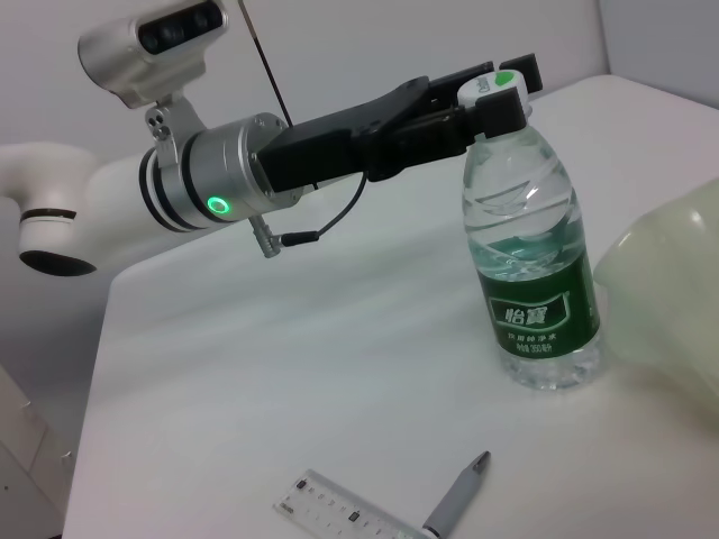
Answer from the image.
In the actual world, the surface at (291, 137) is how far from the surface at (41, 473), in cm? 137.3 cm
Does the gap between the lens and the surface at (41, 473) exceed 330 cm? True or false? False
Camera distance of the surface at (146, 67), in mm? 362 mm
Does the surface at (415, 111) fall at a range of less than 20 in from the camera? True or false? True
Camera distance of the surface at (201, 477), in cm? 42.4 cm
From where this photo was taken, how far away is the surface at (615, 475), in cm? 33.2 cm
